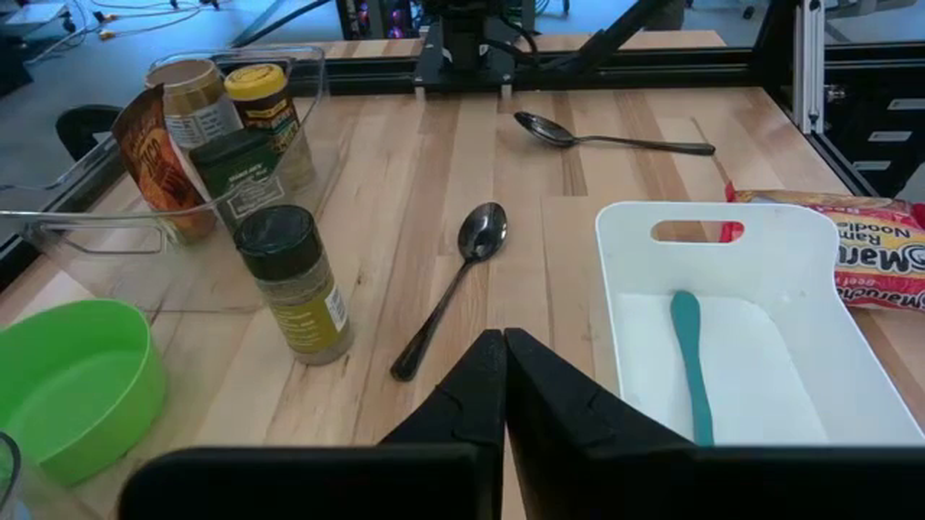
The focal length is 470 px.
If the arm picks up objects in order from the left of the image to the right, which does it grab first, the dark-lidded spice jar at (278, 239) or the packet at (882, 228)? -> the dark-lidded spice jar
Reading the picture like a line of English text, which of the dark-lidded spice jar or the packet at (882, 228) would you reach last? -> the packet
